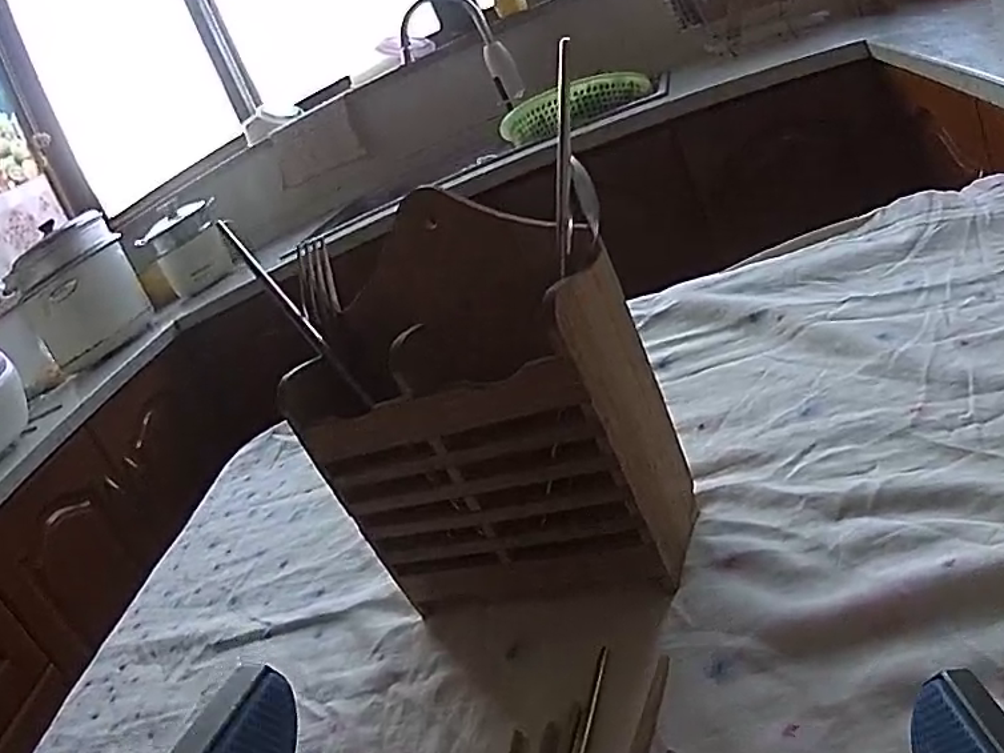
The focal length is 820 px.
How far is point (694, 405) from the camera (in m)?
0.474
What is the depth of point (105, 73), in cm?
195.1
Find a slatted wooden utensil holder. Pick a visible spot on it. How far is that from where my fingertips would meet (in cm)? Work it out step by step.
Where the fingertips would meet: at (604, 670), depth ≈ 12.9 cm
Slatted wooden utensil holder: at (525, 464), depth ≈ 33.2 cm
Ahead = object depth − fingertip depth = 33.2 − 12.9 = 20.3 cm
Right of the fingertips ≈ -3.0 cm
Down from the fingertips ≈ -2.8 cm
Straight-line distance = √(ahead² + right² + down²) = √(20.3² + (-3.0)² + (-2.8)²) = 20.7 cm
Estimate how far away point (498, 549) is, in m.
0.363
